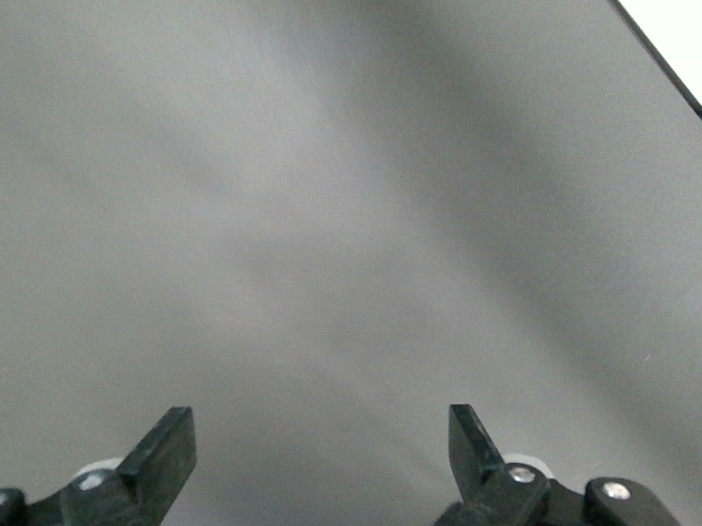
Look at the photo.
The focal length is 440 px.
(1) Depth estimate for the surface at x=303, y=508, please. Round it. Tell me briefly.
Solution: Close to 41 cm.
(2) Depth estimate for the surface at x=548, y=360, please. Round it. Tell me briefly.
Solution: Close to 38 cm.
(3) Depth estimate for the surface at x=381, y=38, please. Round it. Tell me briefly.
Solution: Close to 32 cm.
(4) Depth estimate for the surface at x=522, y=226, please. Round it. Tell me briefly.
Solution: Close to 36 cm.
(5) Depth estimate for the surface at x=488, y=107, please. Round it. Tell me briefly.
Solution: Close to 34 cm.
